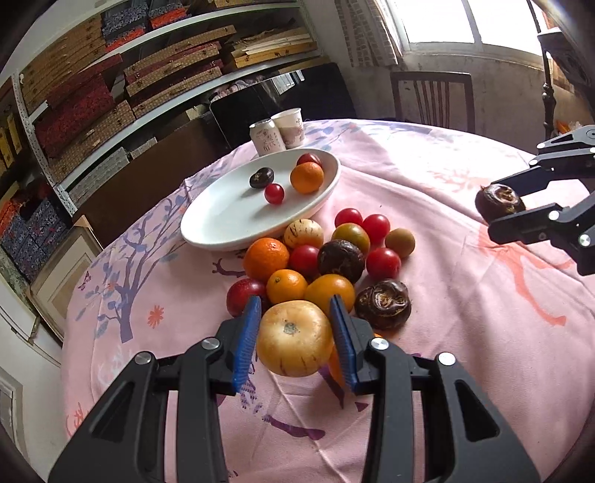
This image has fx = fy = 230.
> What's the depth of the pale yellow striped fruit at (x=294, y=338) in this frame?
4.1 in
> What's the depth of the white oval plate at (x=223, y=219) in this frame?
13.6 in
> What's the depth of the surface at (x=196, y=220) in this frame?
13.5 in
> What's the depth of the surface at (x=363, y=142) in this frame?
15.7 in
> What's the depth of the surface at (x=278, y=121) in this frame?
18.2 in
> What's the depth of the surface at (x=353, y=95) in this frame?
55.4 in
